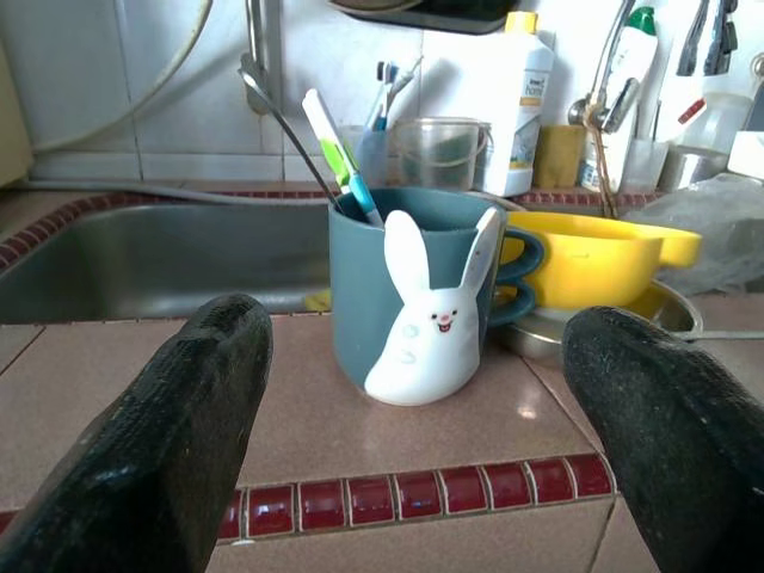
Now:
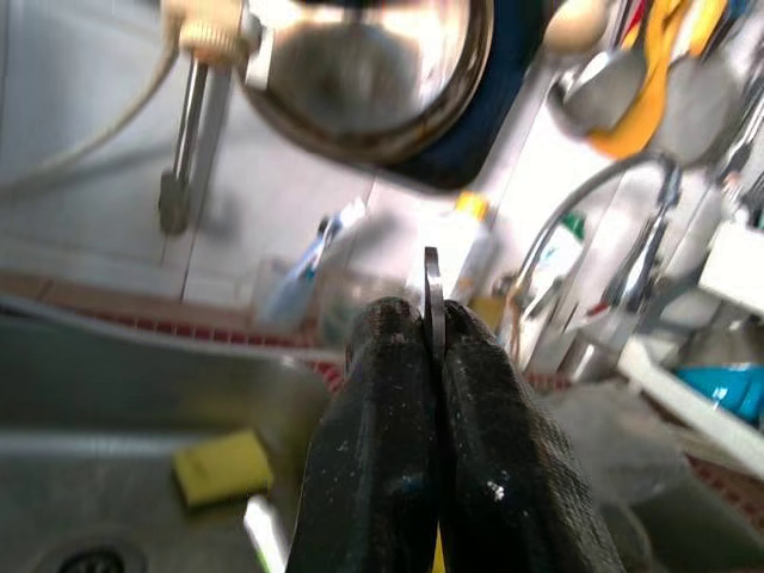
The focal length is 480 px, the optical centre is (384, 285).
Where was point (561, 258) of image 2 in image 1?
[634, 59]
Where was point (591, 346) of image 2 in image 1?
[692, 156]
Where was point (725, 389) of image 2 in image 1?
out of view
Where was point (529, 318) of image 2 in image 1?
[609, 129]
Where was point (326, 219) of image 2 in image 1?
[381, 62]
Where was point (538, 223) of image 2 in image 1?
[604, 35]
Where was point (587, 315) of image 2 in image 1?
[680, 122]
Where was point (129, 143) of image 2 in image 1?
[212, 47]
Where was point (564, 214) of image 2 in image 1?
[626, 15]
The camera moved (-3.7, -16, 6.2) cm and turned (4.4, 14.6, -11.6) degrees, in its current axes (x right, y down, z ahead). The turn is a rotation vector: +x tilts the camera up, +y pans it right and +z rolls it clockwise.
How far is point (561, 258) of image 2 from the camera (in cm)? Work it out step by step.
Same point in image 1: (634, 59)
Lens distortion: small
Corrected for the turn = (634, 59) rotated by (-4.4, -14.6, 11.6) degrees = (521, 158)
Disparity in y = 158 − 258 = -100 px
Pixels from centre = 158 − 285 = -127 px
Depth = (focal length × move down − pixels from centre × move ahead) ÷ disparity = (480 × (-16) − (-127) × 6.2) ÷ (-100) = (-7680 − (-787.4)) ÷ (-100) = -6892.6 ÷ (-100) = 68.9 cm
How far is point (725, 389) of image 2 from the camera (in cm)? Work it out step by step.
Same point in image 1: out of view, so can't triangulate
Depth ≈ 71.2 cm
